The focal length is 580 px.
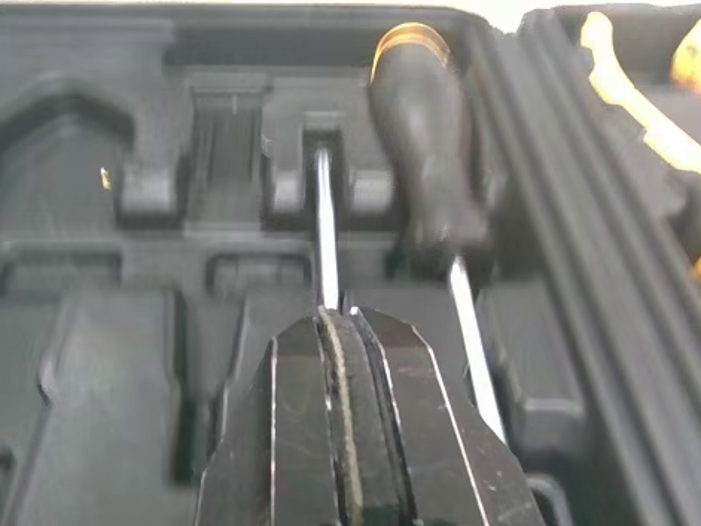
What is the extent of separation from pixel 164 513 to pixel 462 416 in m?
0.054

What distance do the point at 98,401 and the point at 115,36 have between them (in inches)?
4.79

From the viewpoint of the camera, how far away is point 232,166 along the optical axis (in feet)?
0.515

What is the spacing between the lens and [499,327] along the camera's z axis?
0.120m

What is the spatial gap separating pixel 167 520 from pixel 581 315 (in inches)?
3.34

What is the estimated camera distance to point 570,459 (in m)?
0.108

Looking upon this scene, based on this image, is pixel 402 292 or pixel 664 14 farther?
pixel 664 14

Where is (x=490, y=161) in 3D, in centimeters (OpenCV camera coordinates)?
(3.5, -2.5, 15.1)

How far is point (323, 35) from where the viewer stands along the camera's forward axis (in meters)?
0.182

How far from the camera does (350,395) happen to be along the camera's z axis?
7.0 centimetres

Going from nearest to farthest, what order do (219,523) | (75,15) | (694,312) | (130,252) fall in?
1. (219,523)
2. (694,312)
3. (130,252)
4. (75,15)

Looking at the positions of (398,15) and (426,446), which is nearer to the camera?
(426,446)

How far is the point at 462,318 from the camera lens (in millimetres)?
121

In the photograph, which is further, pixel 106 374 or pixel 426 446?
pixel 106 374

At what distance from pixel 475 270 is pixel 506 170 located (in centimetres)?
3.2

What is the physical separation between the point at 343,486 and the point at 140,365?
0.063 meters

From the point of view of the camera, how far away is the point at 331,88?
0.549 ft

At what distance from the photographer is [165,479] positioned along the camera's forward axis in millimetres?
96

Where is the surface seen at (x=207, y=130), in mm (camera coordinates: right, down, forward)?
(-41, -38, 164)

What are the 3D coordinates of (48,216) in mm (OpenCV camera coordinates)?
(-77, -12, 143)

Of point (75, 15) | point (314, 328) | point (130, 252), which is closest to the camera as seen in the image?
point (314, 328)

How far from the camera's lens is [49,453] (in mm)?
95
